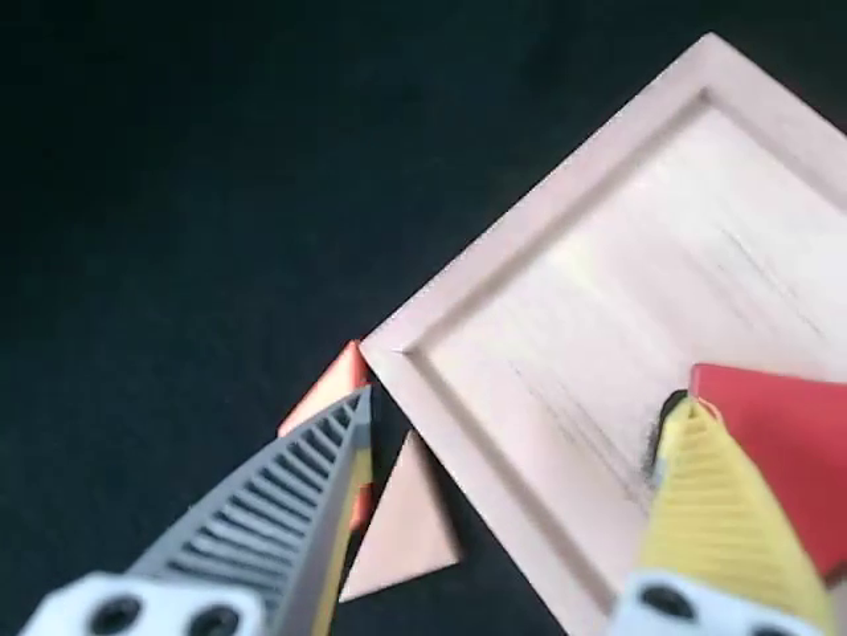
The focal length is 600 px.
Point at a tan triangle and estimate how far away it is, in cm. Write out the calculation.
Position in the image: (410, 542)
Opposite edges: (373, 515), (458, 550)
Size in the image = √((458 - 373)² + (550 - 515)²) = 92 px
True size ≈ 2.3 cm
Distance from the camera = focal length × true size / size in the image = 600 × 2.3 / 92 = 15.0 cm
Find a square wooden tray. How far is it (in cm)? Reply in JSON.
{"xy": [683, 241], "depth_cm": 14.9}
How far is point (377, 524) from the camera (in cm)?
15.6
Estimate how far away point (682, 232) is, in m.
0.15
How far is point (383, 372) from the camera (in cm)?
16.3
